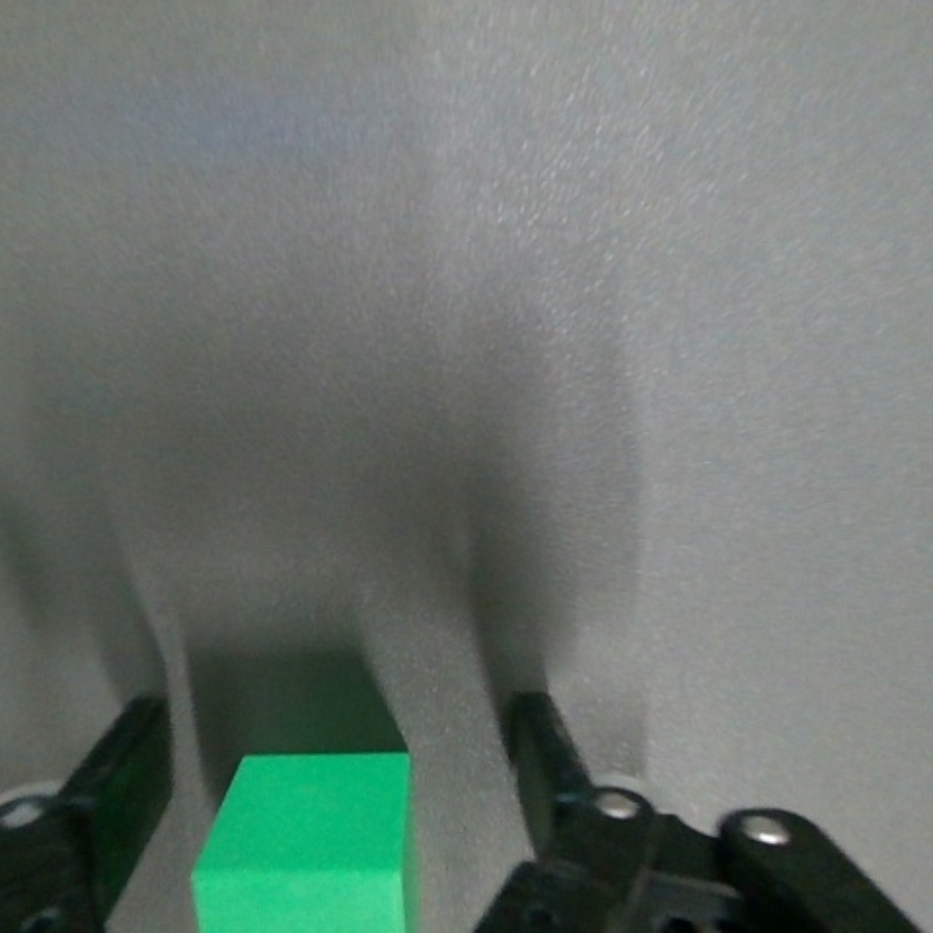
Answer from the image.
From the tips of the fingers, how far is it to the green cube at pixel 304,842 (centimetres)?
Around 3.8cm to the green cube at pixel 304,842.
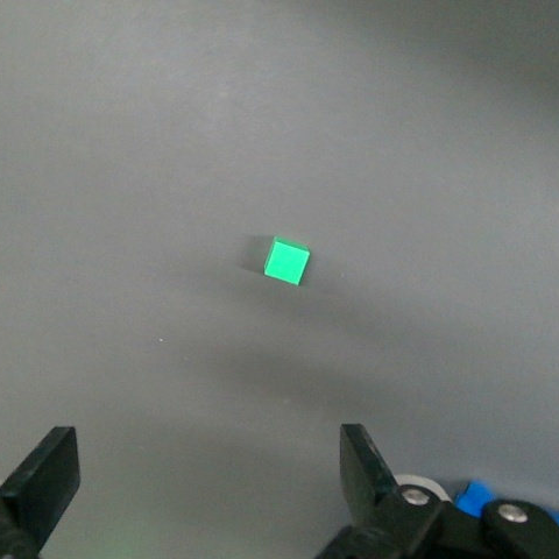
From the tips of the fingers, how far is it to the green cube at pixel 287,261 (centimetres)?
Around 31.6cm to the green cube at pixel 287,261.
